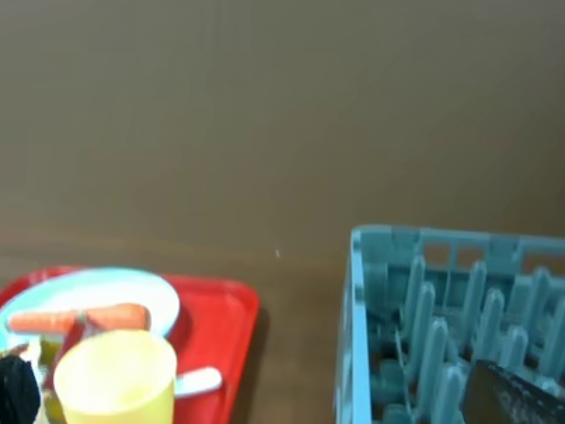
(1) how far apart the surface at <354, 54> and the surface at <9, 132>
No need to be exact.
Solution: about 21 inches
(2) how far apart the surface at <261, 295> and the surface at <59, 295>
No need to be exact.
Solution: about 9 inches
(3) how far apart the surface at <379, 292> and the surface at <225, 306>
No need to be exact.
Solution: about 7 inches
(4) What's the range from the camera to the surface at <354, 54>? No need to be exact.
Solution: about 22 inches
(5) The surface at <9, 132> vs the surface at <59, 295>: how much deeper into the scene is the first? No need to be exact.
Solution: about 6 inches
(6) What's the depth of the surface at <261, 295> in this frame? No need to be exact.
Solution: about 21 inches
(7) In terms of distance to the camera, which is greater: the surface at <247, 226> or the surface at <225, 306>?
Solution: the surface at <247, 226>
